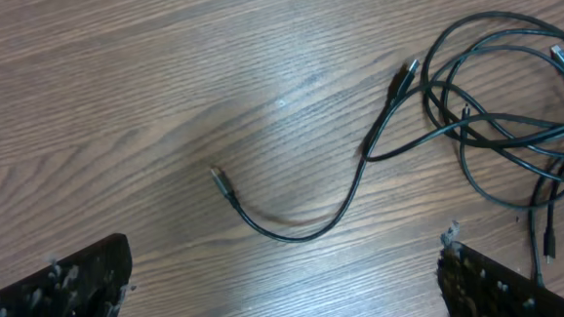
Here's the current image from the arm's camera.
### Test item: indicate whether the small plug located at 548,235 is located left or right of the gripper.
right

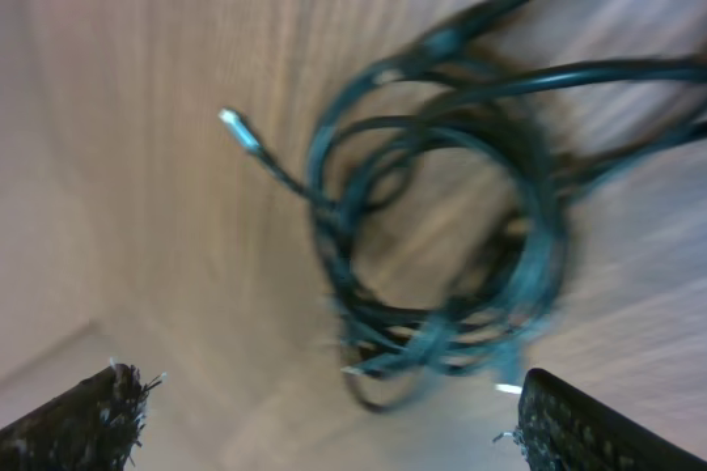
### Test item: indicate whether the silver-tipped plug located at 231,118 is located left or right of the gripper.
left

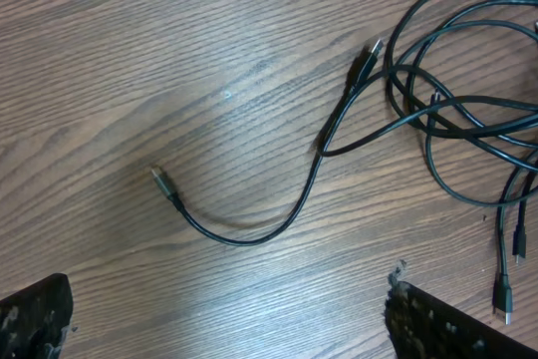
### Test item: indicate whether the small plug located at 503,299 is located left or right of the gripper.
right

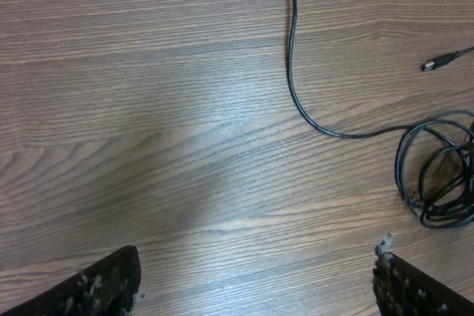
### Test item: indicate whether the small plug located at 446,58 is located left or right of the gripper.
right

